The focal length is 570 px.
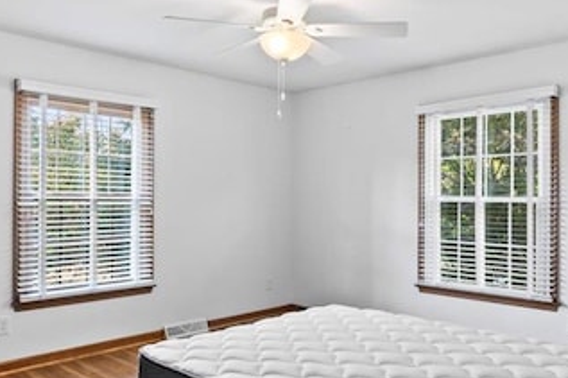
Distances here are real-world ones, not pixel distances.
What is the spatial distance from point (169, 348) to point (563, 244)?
10.4 ft

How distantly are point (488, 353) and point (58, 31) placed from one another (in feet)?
11.4

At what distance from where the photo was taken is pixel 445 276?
507 centimetres

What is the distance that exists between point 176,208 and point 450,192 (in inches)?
96.5

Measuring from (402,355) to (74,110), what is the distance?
3.22m

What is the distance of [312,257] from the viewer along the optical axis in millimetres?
6138

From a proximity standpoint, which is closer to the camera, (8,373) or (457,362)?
(457,362)

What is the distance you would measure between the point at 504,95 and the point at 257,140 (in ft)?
8.00

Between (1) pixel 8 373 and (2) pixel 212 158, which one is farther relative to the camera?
(2) pixel 212 158

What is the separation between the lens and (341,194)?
5.86 m

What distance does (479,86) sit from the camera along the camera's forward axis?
4832 mm

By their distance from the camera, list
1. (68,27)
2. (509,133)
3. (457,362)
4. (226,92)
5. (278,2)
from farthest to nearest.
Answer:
1. (226,92)
2. (509,133)
3. (68,27)
4. (278,2)
5. (457,362)

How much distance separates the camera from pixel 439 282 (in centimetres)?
508

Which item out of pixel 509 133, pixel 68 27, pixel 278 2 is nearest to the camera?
pixel 278 2

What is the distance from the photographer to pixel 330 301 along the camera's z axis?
234 inches

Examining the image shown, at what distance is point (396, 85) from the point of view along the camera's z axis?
5416mm

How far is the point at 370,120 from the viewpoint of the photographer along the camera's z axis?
5616 mm

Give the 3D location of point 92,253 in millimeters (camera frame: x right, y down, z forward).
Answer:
(-1566, 529, 4585)

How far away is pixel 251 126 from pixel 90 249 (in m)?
2.14

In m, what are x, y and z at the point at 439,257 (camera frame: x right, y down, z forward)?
(1.38, 0.61, 5.10)

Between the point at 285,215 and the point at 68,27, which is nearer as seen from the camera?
the point at 68,27

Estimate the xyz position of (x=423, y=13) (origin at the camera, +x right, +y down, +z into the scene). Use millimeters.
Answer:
(885, -1114, 3719)

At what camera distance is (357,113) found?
5.72 meters
